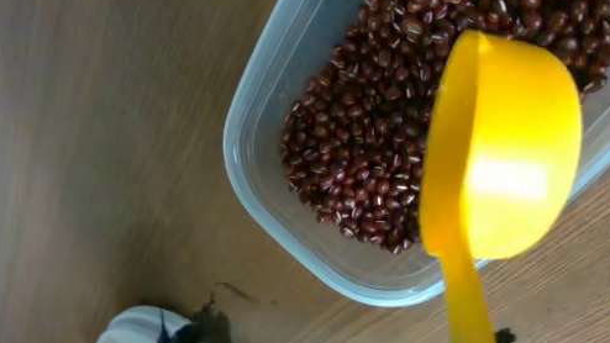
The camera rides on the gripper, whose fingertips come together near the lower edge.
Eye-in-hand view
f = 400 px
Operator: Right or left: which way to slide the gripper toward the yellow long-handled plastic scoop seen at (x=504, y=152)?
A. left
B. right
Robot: B. right
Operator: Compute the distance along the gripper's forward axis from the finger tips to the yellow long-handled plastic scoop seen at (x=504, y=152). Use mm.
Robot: 19mm
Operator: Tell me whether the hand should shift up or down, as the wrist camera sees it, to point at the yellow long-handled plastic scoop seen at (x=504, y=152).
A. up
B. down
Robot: A. up
